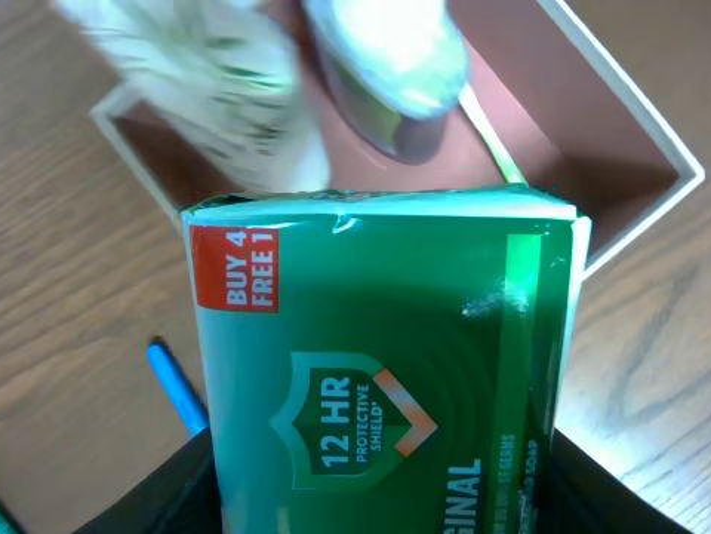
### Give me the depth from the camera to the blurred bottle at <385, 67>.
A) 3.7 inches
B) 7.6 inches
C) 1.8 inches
B

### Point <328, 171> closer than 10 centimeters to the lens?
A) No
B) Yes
A

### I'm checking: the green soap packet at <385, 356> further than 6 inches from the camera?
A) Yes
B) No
B

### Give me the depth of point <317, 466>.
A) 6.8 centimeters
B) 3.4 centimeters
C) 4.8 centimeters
A

